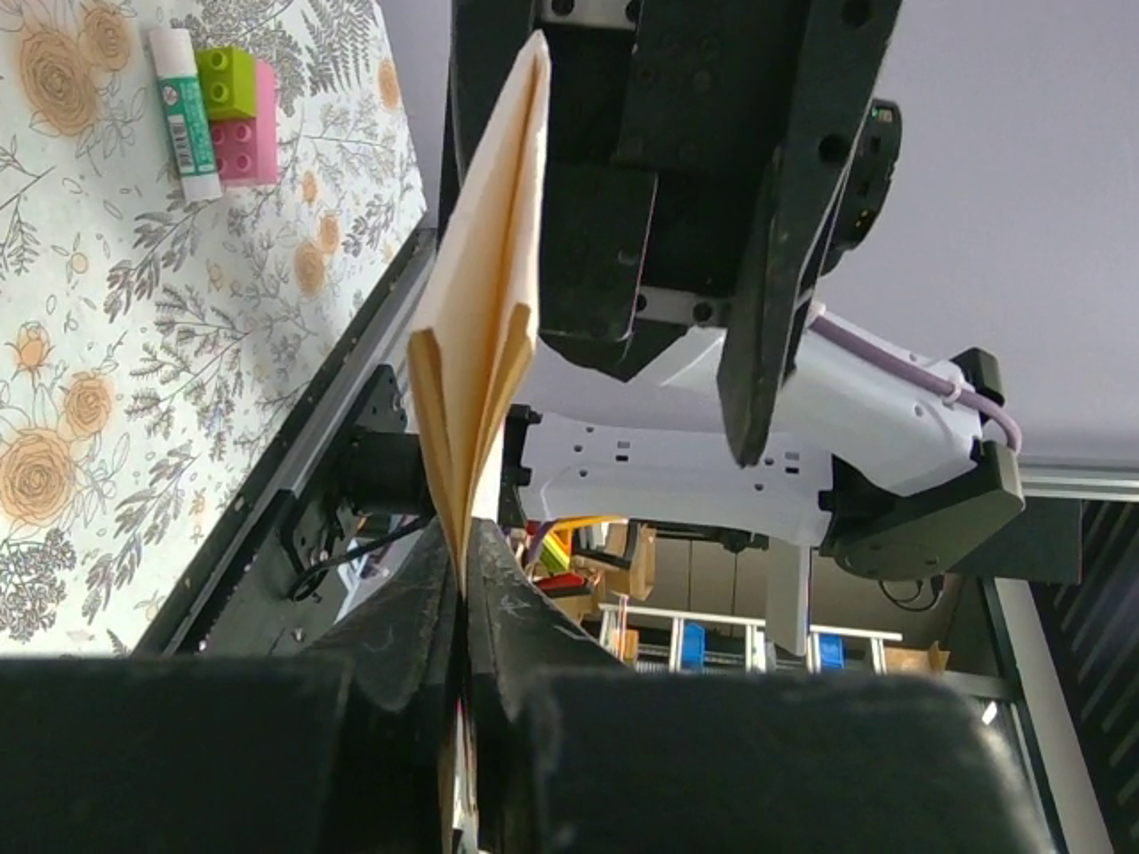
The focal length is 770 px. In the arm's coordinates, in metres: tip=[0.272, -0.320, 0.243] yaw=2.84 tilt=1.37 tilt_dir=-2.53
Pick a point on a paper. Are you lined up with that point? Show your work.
Paper: at (451, 404)
Where the gripper would land if lowered vertically: left of the image
Offset right in the image: about -0.047 m, ignoring height (the point only appears right of the landing spot because of the viewpoint)
Offset up in the image: about 0.022 m
Image right, in the arm's axes = (cos(yaw), sin(yaw)) = (cos(2.84), sin(2.84)) = (-0.955, 0.297)
Image up, in the arm's axes = (-sin(yaw), cos(yaw)) = (-0.297, -0.955)
Move = offset right * image right + offset up * image up = -0.047 * (-0.955, 0.297) + 0.022 * (-0.297, -0.955) = (0.038, -0.035) m
Target = tip + move = (0.272, -0.320) + (0.038, -0.035) = (0.310, -0.355) m
Length of the move = sqrt(0.038^2 + (-0.035)^2) = 0.052 m
Lined up (within 0.02 m)? 0.052 >= 0.02, so no
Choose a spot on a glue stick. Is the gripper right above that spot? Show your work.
Glue stick: at (178, 89)
Where the gripper would land if lowered vertically: left of the image
Offset right in the image: about 0.174 m
Offset up in the image: about 0.195 m
Image right, in the arm's axes = (cos(yaw), sin(yaw)) = (cos(2.84), sin(2.84)) = (-0.955, 0.297)
Image up, in the arm's axes = (-sin(yaw), cos(yaw)) = (-0.297, -0.955)
Move = offset right * image right + offset up * image up = 0.174 * (-0.955, 0.297) + 0.195 * (-0.297, -0.955) = (-0.224, -0.135) m
Target = tip + move = (0.272, -0.320) + (-0.224, -0.135) = (0.048, -0.455) m
Length of the move = sqrt((-0.224)^2 + (-0.135)^2) = 0.262 m
Lined up (within 0.02 m)? 0.262 >= 0.02, so no
